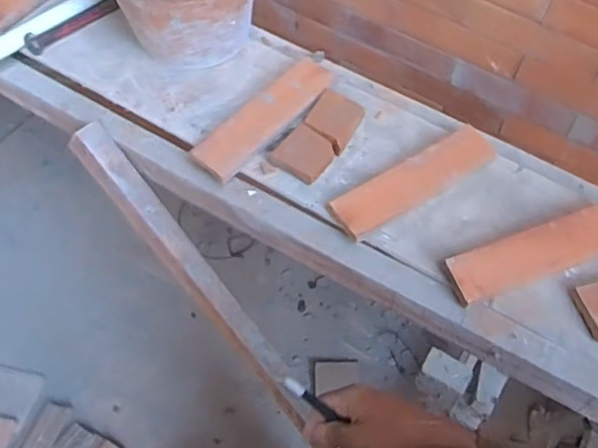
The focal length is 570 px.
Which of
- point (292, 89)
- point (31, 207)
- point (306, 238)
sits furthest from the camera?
point (31, 207)

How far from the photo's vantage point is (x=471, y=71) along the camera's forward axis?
1.019 meters

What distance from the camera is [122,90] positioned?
0.796 meters

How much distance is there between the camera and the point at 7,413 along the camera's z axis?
1512 millimetres

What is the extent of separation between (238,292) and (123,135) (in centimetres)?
92.2

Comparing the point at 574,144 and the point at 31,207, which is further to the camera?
the point at 31,207

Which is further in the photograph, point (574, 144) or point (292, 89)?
point (574, 144)

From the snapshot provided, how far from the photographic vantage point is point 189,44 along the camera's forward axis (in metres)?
0.767

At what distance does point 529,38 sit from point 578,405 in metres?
0.585

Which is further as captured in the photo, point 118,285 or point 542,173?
point 118,285

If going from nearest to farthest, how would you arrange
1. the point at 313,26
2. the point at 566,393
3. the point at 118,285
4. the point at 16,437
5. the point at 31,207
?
1. the point at 566,393
2. the point at 313,26
3. the point at 16,437
4. the point at 118,285
5. the point at 31,207

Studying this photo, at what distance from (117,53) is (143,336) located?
0.950 metres

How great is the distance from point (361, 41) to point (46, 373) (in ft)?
3.861

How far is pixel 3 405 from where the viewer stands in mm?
1528

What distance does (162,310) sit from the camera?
160.8cm

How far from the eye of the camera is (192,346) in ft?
5.085

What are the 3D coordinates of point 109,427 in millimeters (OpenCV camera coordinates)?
(-483, 520, 1503)

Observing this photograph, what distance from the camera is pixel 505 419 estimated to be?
157.2cm

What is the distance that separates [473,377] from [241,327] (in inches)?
14.36

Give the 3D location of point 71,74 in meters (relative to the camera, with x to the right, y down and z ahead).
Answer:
(-0.310, -0.204, 0.808)

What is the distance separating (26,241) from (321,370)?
983 millimetres

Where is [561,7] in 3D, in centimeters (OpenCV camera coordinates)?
(39.3, -32.6, 83.8)

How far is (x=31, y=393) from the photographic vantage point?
5.065 feet
